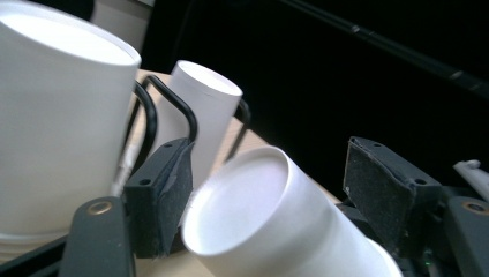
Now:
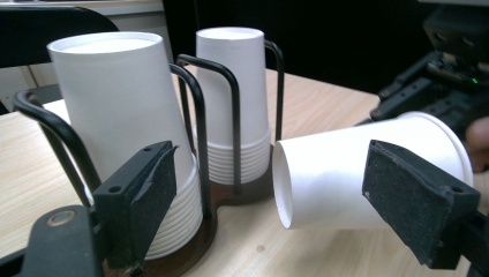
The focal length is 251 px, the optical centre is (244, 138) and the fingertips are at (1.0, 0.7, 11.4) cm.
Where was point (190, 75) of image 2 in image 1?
[152, 105]
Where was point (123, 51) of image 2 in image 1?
[94, 60]
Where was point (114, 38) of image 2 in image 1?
[85, 29]
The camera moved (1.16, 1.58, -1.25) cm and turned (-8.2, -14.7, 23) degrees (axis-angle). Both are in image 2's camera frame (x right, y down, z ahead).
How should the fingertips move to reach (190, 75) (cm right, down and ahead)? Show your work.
Match in image 1: (152, 105)
Lens distortion: small
With the camera's turn undone = (152, 105) rotated by (8.2, 14.7, -23) degrees = (205, 97)
Parallax in y = 97 - 75 = 22 px
Pixels from centre = 97 - 138 = -41 px
Depth = (focal length · move down - pixels from centre · move ahead) / parallax = (251 · 1.58 - (-41) · (-1.25)) / 22 = (396.58 - 51.25) / 22 = 345.33 / 22 = 15.7 cm
Right of the camera = (x - centre x) · depth / focal length = (190 - 244) · 15.7 / 251 = -3.4 cm
Down from the camera = (y - centre y) · depth / focal length = (75 - 138) · 15.7 / 251 = -3.9 cm
Offset = (right, down, depth) - fingertips = (-3.4, -3.9, 15.7) - (1.0, 0.7, 11.4) = (-4.4, -4.6, 4.3) cm
Between the fingers? no
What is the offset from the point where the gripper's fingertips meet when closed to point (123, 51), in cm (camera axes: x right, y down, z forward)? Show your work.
Match in image 1: (94, 60)
Lens distortion: small
With the camera's turn undone = (94, 60) rotated by (8.2, 14.7, -23) degrees = (143, 80)
Parallax in y = 80 - 51 = 29 px
Pixels from centre = 80 - 138 = -58 px
Depth = (focal length · move down - pixels from centre · move ahead) / parallax = (251 · 1.58 - (-58) · (-1.25)) / 29 = (396.58 - 72.5) / 29 = 324.08 / 29 = 11.2 cm
Right of the camera = (x - centre x) · depth / focal length = (123 - 244) · 11.2 / 251 = -5.4 cm
Down from the camera = (y - centre y) · depth / focal length = (51 - 138) · 11.2 / 251 = -3.9 cm
Offset = (right, down, depth) - fingertips = (-5.4, -3.9, 11.2) - (1.0, 0.7, 11.4) = (-6.4, -4.6, -0.2) cm
Between the fingers? no
